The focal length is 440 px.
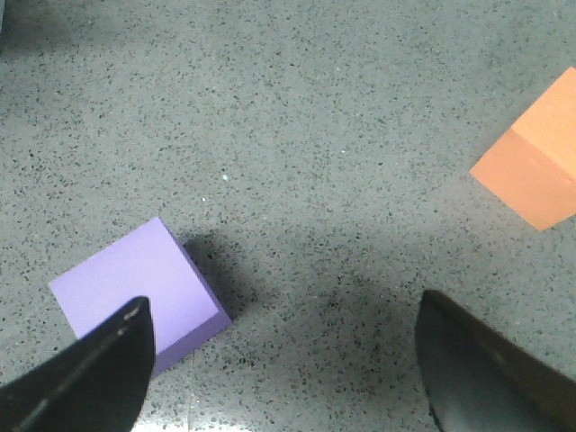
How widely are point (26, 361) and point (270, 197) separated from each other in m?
0.175

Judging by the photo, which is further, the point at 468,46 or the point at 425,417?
the point at 468,46

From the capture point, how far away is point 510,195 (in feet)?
0.945

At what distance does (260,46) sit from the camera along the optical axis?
337 millimetres

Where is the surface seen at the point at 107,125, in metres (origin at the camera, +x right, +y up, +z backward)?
(-0.125, 0.056, -0.313)

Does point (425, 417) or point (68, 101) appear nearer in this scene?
point (425, 417)

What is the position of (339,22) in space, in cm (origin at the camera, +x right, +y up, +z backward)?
(4.2, 14.2, -34.6)

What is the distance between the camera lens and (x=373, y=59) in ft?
1.099

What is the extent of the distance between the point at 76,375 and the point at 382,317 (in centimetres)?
22.0

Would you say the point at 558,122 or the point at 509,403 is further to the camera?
the point at 558,122

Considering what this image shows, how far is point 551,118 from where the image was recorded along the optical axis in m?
0.249

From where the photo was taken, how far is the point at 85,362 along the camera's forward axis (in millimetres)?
82

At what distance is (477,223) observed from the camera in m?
0.293

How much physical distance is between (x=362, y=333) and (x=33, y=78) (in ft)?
0.953

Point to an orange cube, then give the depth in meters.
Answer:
(531,166), 0.256 meters

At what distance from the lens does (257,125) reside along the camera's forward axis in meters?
0.315

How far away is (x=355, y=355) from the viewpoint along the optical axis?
10.43 inches

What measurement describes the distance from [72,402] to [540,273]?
0.942ft
